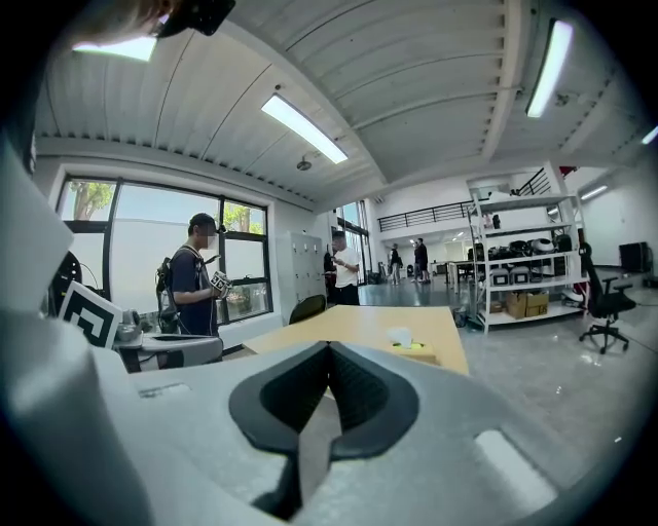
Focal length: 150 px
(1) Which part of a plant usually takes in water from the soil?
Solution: The roots
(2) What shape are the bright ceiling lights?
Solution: Long, narrow rectangles
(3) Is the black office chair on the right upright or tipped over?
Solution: Upright
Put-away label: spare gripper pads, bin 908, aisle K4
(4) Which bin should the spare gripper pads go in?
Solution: Bin 908
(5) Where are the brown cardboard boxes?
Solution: They are on the lowest shelf of the white rack.
(6) Estimate the true distance between the tissue box @ column 415, row 353 and point column 366, row 134.
Solution: about 2.33 m
